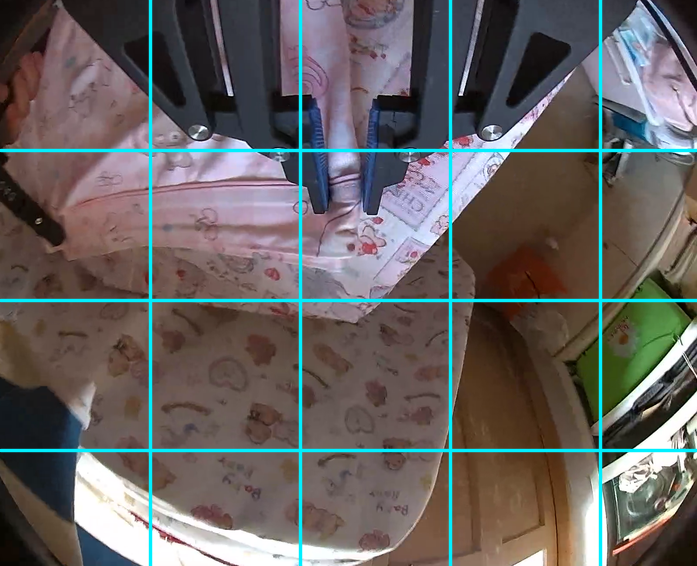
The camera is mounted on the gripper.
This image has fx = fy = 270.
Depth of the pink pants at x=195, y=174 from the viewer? 4.8 inches
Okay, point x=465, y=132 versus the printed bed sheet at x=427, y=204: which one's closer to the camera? point x=465, y=132
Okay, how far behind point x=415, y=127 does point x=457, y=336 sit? 10.4 inches
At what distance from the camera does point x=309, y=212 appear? 5.3 inches
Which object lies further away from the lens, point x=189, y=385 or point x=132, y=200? point x=189, y=385
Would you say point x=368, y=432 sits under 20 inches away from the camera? yes
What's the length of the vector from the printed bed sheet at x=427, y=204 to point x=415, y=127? 2.5 inches
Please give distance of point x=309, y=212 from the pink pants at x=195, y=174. 2.7 inches
